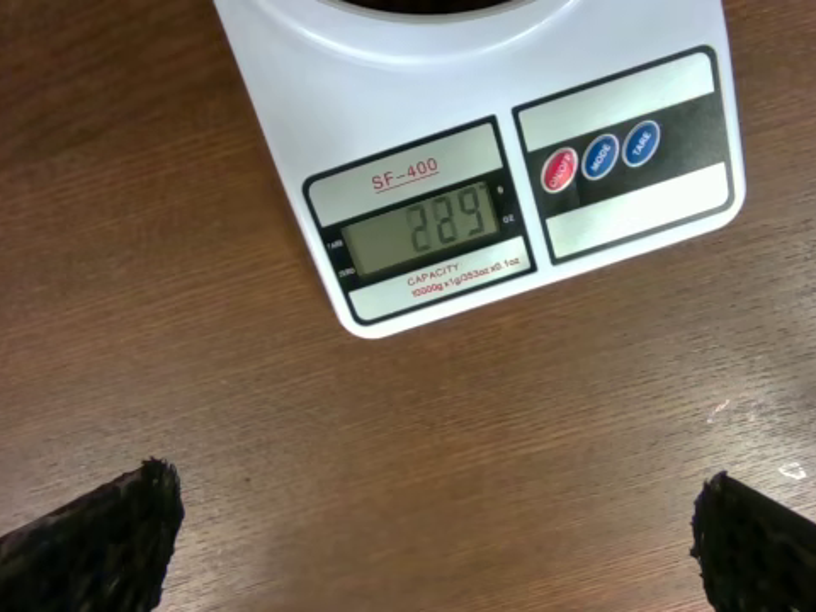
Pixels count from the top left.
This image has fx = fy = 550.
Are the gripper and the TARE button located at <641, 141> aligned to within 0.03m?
no
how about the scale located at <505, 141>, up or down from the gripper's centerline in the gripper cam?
up
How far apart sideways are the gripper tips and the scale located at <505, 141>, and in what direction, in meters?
0.020m to the right
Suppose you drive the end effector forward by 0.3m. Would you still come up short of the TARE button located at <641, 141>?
no
